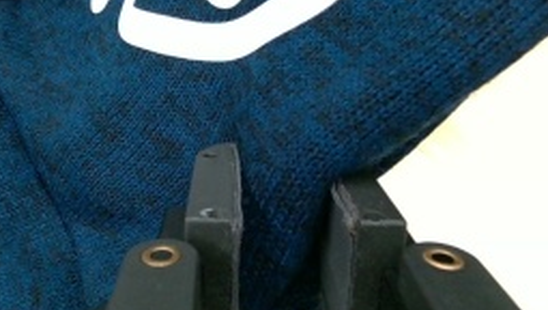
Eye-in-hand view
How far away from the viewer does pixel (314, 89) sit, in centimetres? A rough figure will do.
~9 cm
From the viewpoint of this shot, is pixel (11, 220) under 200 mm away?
yes
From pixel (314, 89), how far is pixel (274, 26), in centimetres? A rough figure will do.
~2 cm
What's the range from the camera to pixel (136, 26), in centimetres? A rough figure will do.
~14 cm
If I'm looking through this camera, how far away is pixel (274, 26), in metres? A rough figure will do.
~0.10 m
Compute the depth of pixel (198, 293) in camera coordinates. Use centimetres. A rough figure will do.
~6 cm
